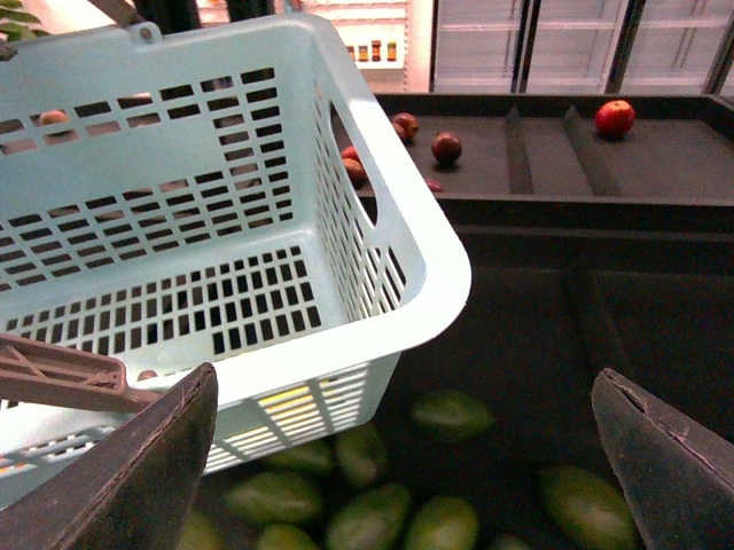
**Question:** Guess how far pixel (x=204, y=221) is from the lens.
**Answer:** around 42.3cm

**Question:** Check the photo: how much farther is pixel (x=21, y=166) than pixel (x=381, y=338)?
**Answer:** around 17.1cm

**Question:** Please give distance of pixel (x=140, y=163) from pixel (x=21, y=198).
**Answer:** around 9.1cm

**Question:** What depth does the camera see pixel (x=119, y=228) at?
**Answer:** around 39.6cm

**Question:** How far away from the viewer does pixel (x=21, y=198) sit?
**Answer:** around 34.5cm

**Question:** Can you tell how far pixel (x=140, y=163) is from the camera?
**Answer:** around 35.8cm

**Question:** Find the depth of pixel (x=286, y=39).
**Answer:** around 32.5cm

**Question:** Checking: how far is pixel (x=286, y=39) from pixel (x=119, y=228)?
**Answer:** around 21.5cm

